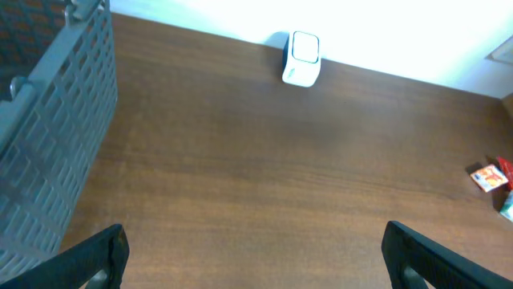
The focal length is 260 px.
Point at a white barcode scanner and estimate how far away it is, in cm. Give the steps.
Position in the image: (301, 49)
Edges: (300, 86), (302, 32)
Apparent size = sqrt((302 - 300)^2 + (86 - 32)^2) = 54 px
True size: about 13.6 cm
Depth = focal length * true size / apparent size = 260 * 13.6 / 54 = 65.5 cm
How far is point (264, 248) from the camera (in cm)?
46.1
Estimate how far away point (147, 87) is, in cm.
56.8
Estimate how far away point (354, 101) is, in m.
0.72
